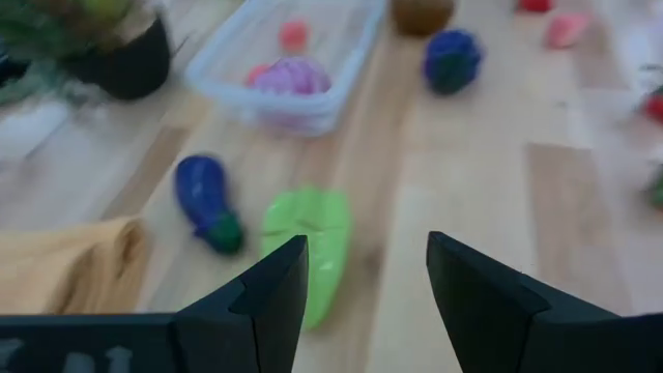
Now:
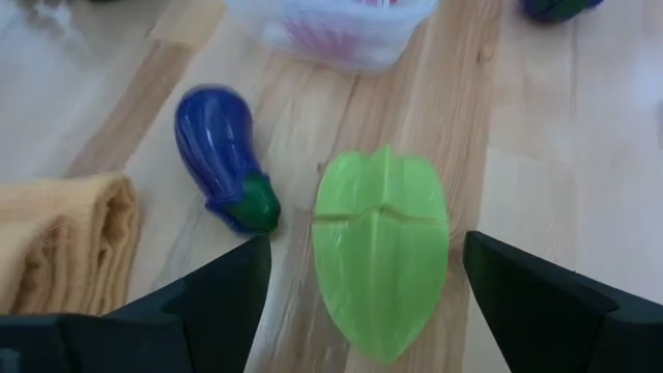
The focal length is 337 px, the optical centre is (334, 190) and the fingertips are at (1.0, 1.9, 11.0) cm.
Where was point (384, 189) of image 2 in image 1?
[298, 210]
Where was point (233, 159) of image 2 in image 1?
[213, 202]
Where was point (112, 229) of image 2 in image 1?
[129, 254]
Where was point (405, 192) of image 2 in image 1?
[323, 212]
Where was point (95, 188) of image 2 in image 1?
[119, 225]
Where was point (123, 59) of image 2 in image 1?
[141, 140]
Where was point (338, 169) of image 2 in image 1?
[277, 202]
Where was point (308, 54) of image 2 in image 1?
[272, 127]
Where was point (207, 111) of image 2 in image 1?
[196, 171]
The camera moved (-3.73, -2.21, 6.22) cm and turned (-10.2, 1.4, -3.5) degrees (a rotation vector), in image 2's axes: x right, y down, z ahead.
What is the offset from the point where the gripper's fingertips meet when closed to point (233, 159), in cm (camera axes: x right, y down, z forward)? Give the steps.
Same point in image 1: (213, 202)
Lens distortion: small
With the camera's turn undone = (213, 202) rotated by (10.2, -1.4, 3.5) degrees = (203, 134)
Shift in x = 203 - 233 = -30 px
Pixels from centre = 203 - 334 = -131 px
Depth = (focal length × move right - pixels from centre × move ahead) / shift = (337 × (-3.73) - (-131) × 6.22) / (-30) = (-1257.01 - (-814.82)) / (-30) = -442.19 / (-30) = 14.7 cm
Right of the camera = (x - centre x) × depth / focal length = (233 - 334) × 14.7 / 337 = -4.4 cm
Down from the camera = (y - centre y) × depth / focal length = (159 - 190) × 14.7 / 337 = -1.4 cm
Offset = (right, down, depth) - fingertips = (-4.4, -1.4, 14.7) - (1.0, 1.9, 11.0) = (-5.4, -3.3, 3.7) cm
Between the fingers? no
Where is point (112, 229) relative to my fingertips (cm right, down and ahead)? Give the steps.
Same point in image 1: (129, 254)
Lens distortion: small
With the camera's turn undone = (129, 254) rotated by (10.2, -1.4, 3.5) degrees = (119, 181)
Shift in y = 181 - 229 = -48 px
Pixels from centre = 181 - 190 = -9 px
Depth = (focal length × move down - pixels from centre × move ahead) / shift = (337 × (-2.21) - (-9) × 6.22) / (-48) = (-744.77 - (-55.98)) / (-48) = -688.79 / (-48) = 14.3 cm
Right of the camera = (x - centre x) × depth / focal length = (112 - 334) × 14.3 / 337 = -9.4 cm
Down from the camera = (y - centre y) × depth / focal length = (229 - 190) × 14.3 / 337 = 1.7 cm
Offset = (right, down, depth) - fingertips = (-9.4, 1.7, 14.3) - (1.0, 1.9, 11.0) = (-10.4, -0.2, 3.3) cm
Between the fingers? no
